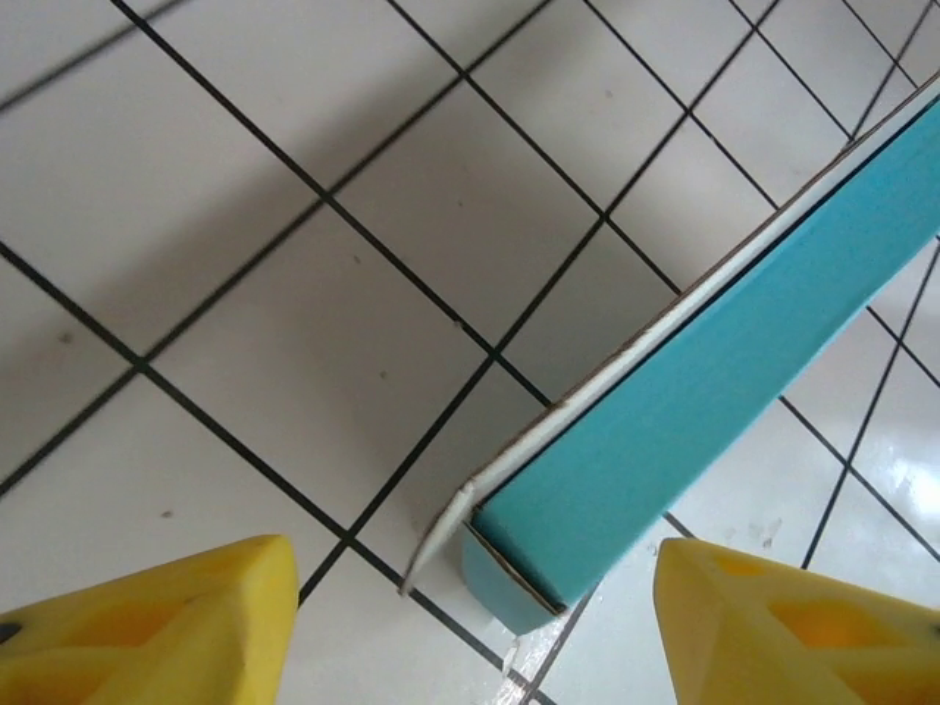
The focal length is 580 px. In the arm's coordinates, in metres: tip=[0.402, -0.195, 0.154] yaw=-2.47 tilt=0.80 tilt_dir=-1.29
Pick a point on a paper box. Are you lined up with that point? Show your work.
Paper box: at (691, 397)
Spot straight below the gripper: (338, 534)
Gap right in the image ~ 0.055 m
Gap up in the image ~ 0.034 m
Image right, in the arm's axes = (cos(yaw), sin(yaw)) = (cos(-2.47), sin(-2.47)) = (-0.783, -0.622)
Image up, in the arm's axes = (-sin(yaw), cos(yaw)) = (0.622, -0.783)
Move = gap right * image right + gap up * image up = 0.055 * (-0.783, -0.622) + 0.034 * (0.622, -0.783) = (-0.022, -0.061) m
Target = tip + move = (0.402, -0.195) + (-0.022, -0.061) = (0.380, -0.256) m
Length of the move = sqrt((-0.022)**2 + (-0.061)**2) = 0.065 m
Lined up (within 0.02 m)? 0.065 >= 0.02, so no
